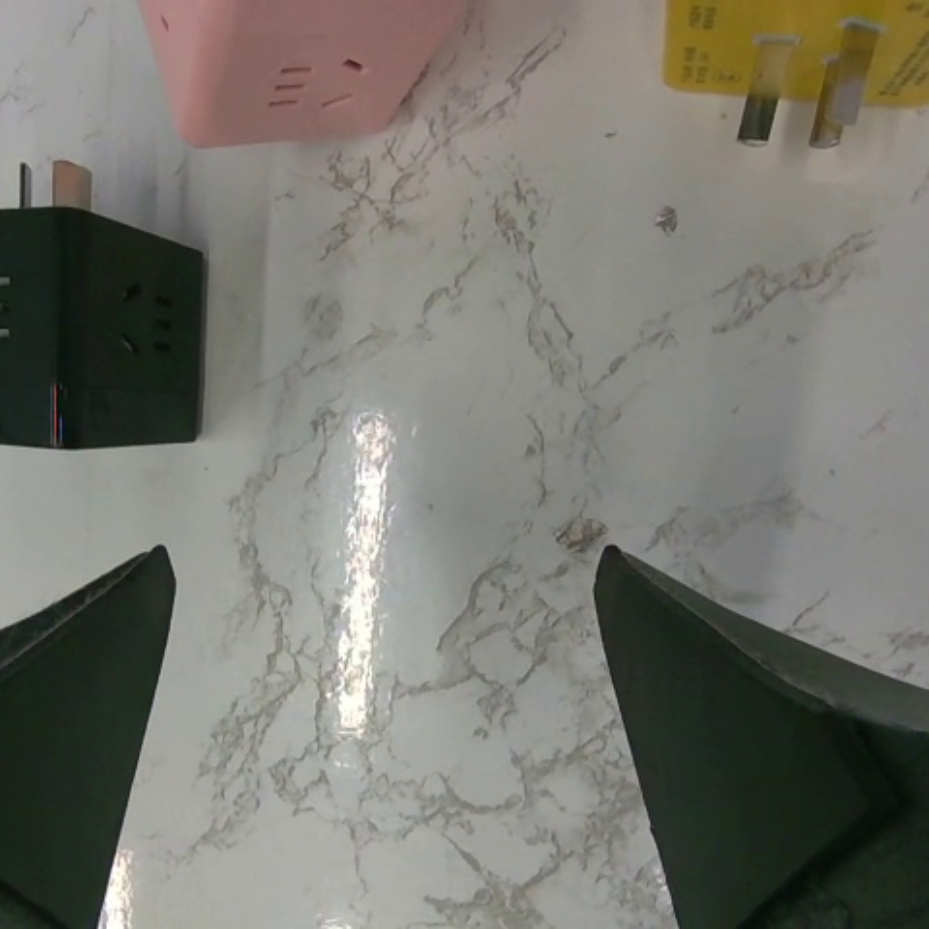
**Question:** If the gripper's lateral error is its position minus the black cube socket's, with rightward positive in the camera view, is that error positive or negative?
**Answer:** positive

**Question:** When the black cube socket is pulled away from the pink plug block seen at (254, 68), which side of the black cube socket goes last, left or right?
**Answer:** right

**Question:** Suppose two grippers wait at opposite side edges of the image. Which one, right or left, has the longer reach to the pink plug block seen at (254, 68)?
**Answer:** right

**Question:** If a scanner read this picture from top to bottom, which of the pink plug block seen at (254, 68) or the black cube socket would get scanned last?
**Answer:** the black cube socket

